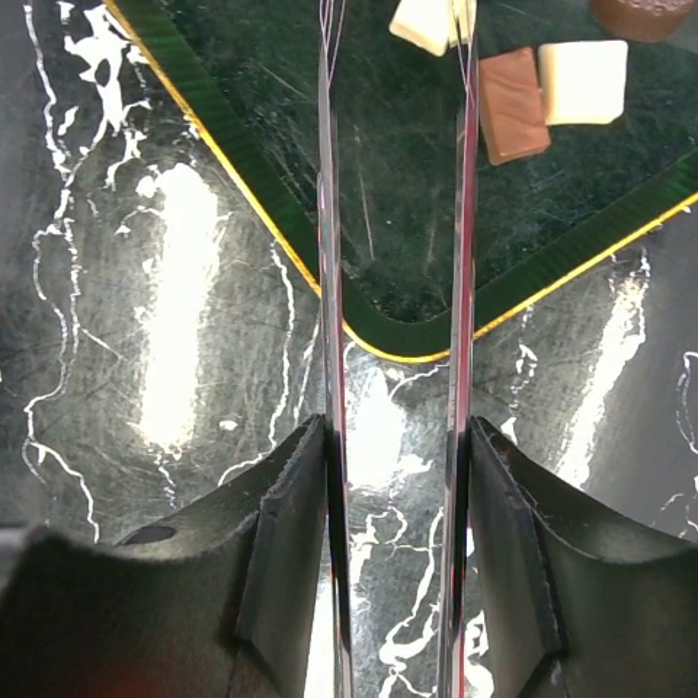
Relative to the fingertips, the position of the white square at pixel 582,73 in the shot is higher.
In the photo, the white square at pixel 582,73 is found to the right of the gripper.
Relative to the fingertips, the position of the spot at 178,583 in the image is lower.
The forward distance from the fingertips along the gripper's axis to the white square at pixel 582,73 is 11.4 cm.
